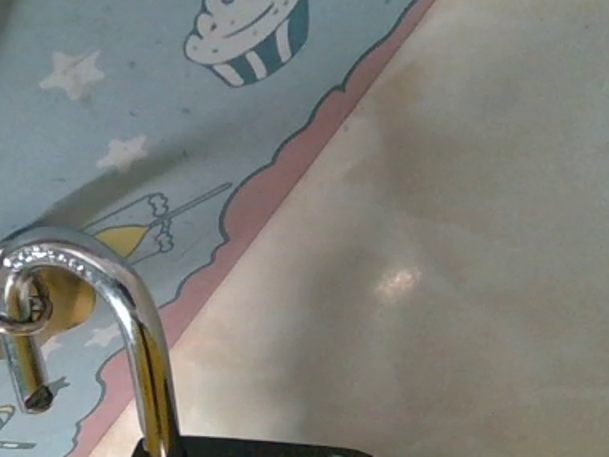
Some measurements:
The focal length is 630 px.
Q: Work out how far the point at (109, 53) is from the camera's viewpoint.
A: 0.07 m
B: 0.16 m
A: A
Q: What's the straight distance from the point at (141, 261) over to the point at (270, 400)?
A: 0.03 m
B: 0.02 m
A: A
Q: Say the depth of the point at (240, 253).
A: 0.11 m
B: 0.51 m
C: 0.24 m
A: A
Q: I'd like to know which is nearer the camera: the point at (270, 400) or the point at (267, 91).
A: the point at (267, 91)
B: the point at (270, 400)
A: A
